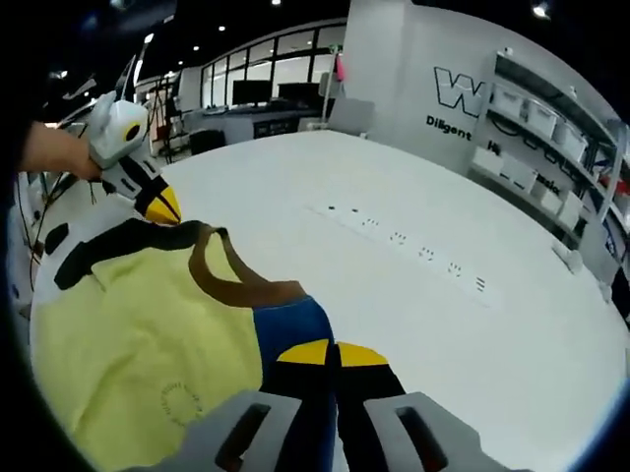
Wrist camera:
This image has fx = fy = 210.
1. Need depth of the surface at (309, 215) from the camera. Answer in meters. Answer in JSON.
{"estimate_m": 0.276}
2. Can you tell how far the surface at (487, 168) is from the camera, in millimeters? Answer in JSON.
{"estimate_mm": 1252}
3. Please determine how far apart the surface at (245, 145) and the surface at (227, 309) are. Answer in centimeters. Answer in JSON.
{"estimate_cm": 58.0}
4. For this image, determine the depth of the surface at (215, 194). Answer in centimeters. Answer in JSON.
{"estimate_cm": 30.2}
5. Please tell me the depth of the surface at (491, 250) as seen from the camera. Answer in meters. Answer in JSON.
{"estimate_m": 0.271}
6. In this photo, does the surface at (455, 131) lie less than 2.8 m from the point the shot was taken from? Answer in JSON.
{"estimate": true}
